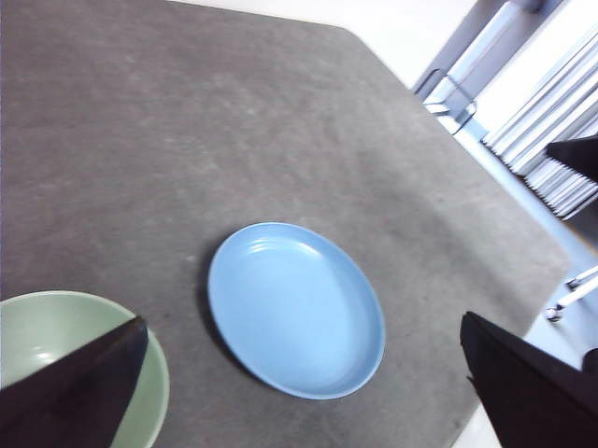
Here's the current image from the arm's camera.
The plate: how wide (millimeters)? Leave out the unit.

200

Determine the distance from the plate near x=296, y=309 to the bowl near x=70, y=323. Measure in millimeters. Leave out the unit.

215

please estimate depth for the plate
Measure in millimeters. Leave out the unit.

452

